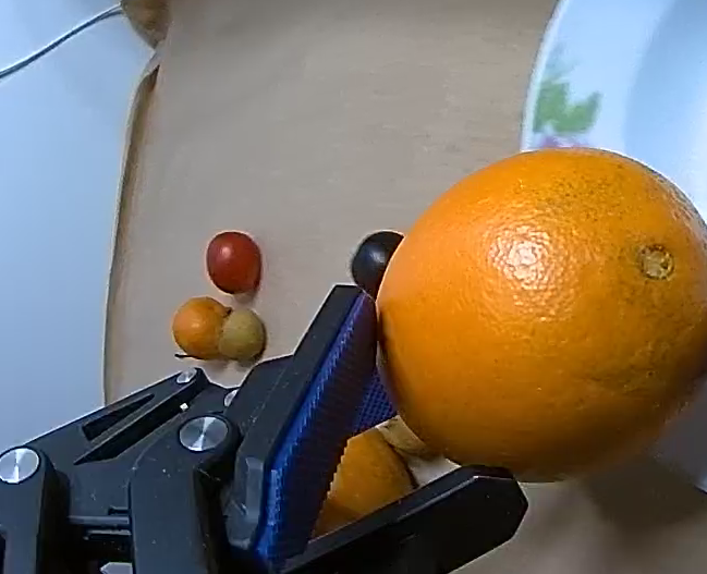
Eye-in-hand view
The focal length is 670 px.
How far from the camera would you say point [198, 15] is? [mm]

Point [198, 15] sits 455 mm from the camera.

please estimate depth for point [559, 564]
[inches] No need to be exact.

From where the picture was taken, point [559, 564] is about 8 in away.

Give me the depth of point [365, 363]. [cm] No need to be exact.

The range from the camera to point [365, 363] is 12 cm.

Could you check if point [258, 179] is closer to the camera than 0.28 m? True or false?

false

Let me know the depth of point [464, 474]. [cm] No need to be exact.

In camera coordinates, point [464, 474] has a depth of 11 cm.

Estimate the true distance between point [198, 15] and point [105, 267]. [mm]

The actual distance between point [198, 15] and point [105, 267] is close to 222 mm.

